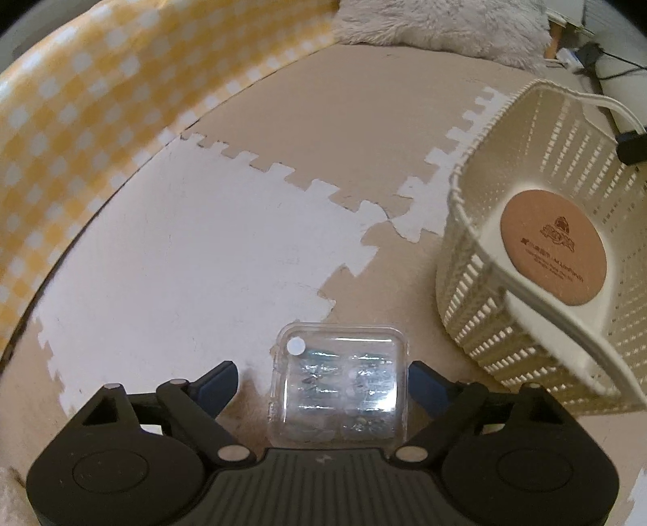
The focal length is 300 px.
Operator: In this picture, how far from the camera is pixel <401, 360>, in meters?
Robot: Pixel <401, 360> sits about 0.16 m away.
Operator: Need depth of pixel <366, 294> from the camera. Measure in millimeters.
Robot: 186 mm.
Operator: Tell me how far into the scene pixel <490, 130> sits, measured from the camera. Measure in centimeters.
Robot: Looks like 10 cm.
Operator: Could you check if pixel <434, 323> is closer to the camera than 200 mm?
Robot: Yes.
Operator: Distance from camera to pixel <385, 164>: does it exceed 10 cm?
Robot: Yes.
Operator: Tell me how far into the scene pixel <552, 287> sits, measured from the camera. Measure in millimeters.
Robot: Depth: 156 mm.
